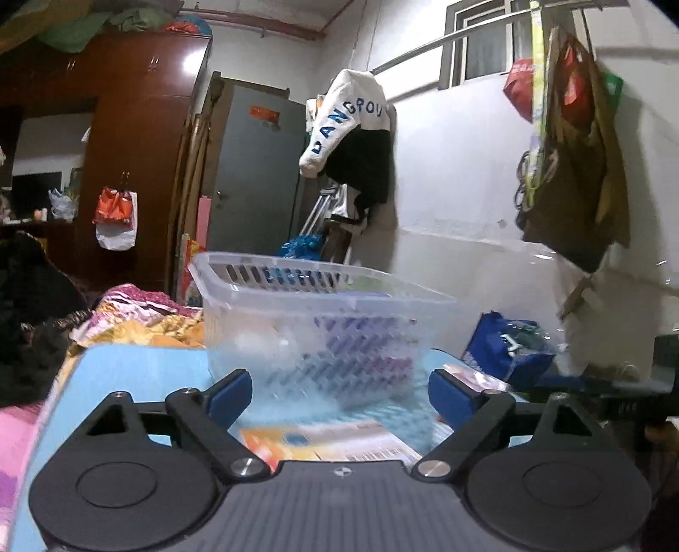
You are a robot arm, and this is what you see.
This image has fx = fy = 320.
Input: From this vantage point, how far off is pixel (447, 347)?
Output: 113.4 cm
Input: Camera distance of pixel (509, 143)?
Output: 88.6 cm
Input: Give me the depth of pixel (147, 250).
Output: 203.8 cm
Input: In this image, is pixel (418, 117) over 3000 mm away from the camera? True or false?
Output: False
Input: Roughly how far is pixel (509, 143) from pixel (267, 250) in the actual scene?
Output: 227.7 cm
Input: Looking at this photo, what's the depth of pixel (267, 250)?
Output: 279.6 cm
